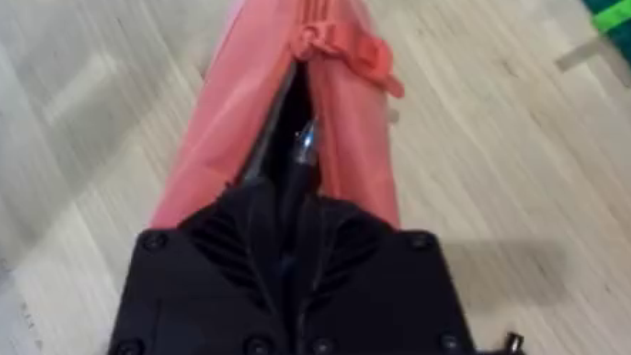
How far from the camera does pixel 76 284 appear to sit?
26.5 cm

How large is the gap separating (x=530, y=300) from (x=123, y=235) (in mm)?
209

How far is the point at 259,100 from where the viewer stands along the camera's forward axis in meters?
0.203

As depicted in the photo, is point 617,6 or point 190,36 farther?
point 190,36

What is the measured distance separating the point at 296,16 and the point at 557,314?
19.1cm

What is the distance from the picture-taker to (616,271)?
267mm

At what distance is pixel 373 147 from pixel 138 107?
0.140 m

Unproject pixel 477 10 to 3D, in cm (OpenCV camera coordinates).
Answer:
(8.9, -9.2, 28.8)

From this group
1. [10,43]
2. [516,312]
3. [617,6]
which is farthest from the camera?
[10,43]

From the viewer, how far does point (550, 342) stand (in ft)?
0.857

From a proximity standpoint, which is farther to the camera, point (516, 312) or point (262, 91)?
point (516, 312)

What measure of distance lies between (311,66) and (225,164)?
0.052 meters

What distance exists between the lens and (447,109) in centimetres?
28.0

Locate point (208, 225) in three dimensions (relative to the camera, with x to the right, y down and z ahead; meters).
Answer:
(-0.034, 0.015, 0.162)

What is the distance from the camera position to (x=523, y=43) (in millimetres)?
285

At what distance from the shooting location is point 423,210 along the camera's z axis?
27.1 centimetres

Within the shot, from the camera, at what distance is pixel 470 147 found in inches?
10.88

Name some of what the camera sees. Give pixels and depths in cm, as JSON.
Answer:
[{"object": "bag", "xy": [249, 84], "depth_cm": 20.7}, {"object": "dark pen", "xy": [301, 153], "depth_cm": 20.1}]
